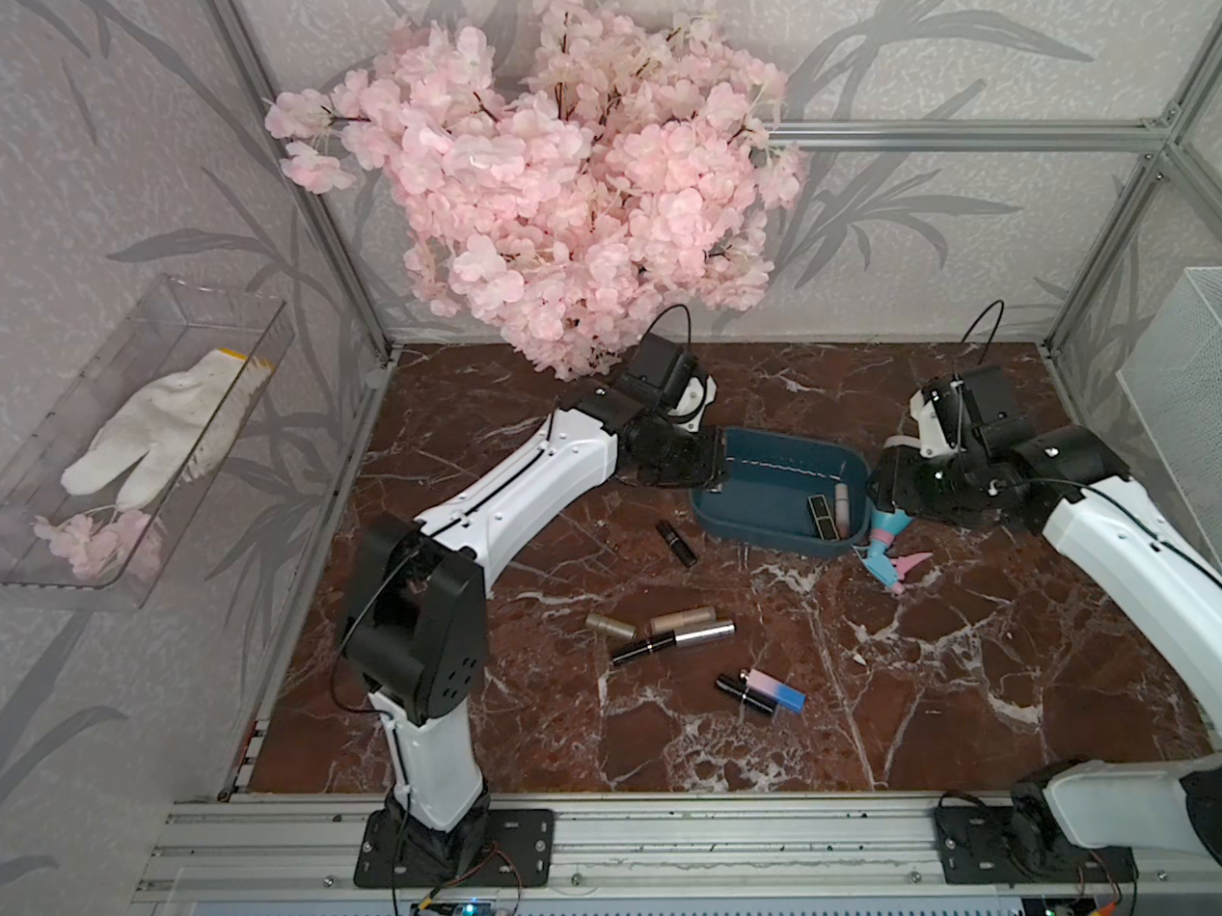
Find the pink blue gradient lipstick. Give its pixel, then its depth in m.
(793, 697), 0.843 m
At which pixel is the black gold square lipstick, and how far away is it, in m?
(826, 504), 1.002 m
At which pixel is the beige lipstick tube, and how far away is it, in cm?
(692, 617), 90.5 cm
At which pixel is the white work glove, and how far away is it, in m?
(174, 427), 0.695 m
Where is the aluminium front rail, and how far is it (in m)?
(603, 850), 0.763 m
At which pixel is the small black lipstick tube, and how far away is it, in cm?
(672, 537), 97.5 cm
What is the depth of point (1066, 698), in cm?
86.2
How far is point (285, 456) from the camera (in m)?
0.996
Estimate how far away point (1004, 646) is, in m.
0.895
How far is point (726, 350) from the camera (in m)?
1.228
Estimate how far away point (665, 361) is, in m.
0.705
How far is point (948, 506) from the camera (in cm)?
67.3
